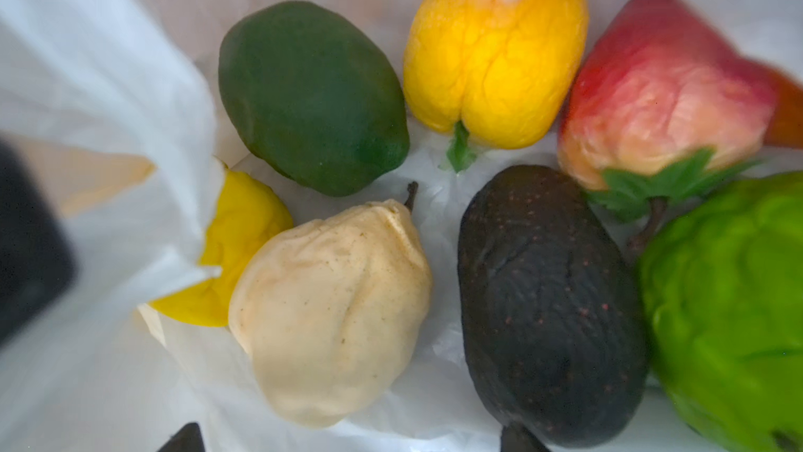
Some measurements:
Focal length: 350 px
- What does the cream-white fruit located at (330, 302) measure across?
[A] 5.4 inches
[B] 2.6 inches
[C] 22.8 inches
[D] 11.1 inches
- [B]
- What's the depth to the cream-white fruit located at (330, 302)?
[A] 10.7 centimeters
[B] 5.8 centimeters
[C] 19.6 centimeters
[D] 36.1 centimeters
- [A]
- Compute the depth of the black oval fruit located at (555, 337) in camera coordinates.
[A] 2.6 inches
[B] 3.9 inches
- [B]
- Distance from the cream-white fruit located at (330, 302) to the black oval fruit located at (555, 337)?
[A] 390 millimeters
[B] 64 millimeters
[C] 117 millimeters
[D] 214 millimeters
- [B]
